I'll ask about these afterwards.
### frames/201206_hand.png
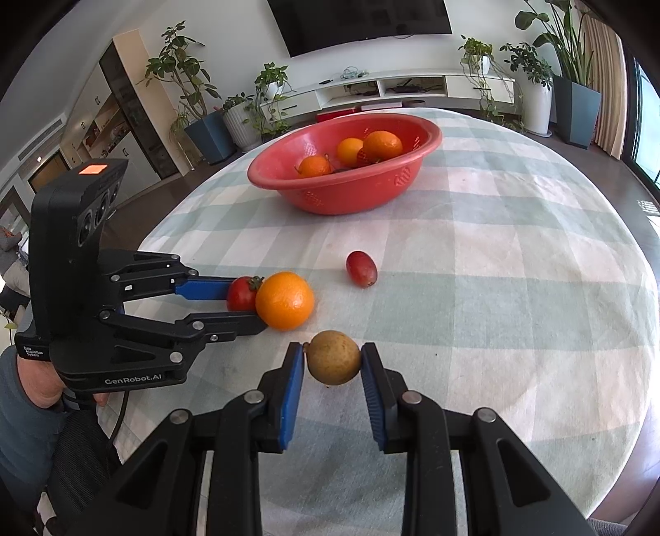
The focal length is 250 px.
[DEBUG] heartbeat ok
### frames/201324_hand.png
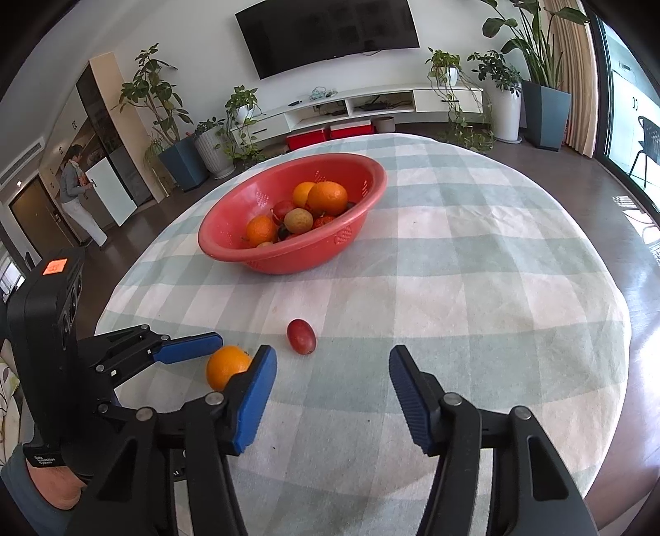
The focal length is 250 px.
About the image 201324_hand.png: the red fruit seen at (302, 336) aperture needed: 1.9 cm.
